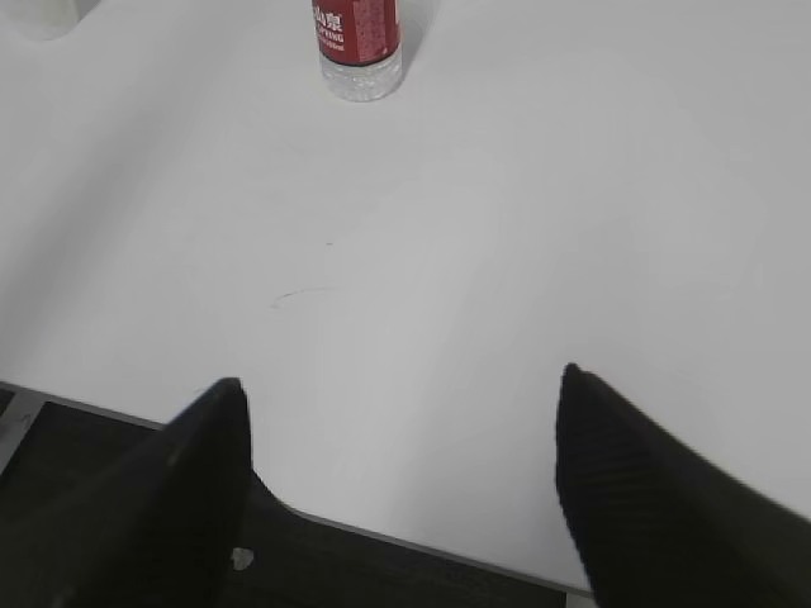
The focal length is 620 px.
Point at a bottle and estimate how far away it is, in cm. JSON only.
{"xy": [359, 31], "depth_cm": 42.6}
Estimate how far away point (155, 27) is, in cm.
54.3
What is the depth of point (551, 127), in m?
0.457
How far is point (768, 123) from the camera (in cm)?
45.0
